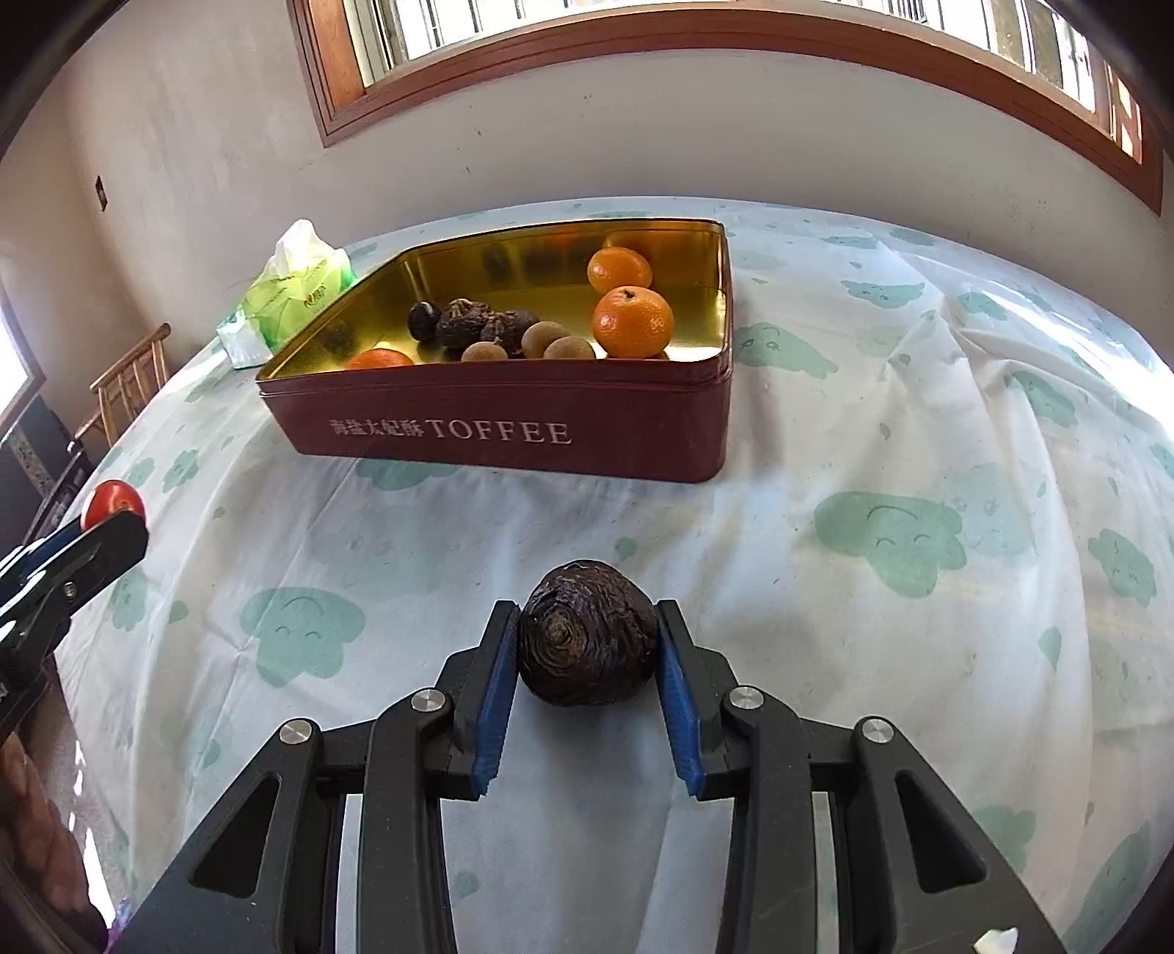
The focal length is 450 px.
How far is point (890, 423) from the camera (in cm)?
16.5
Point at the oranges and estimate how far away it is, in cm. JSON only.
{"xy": [633, 321], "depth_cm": 19.9}
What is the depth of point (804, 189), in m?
0.46
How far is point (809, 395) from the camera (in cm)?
18.4
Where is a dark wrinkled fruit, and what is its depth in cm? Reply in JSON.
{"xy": [588, 633], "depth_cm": 10.4}
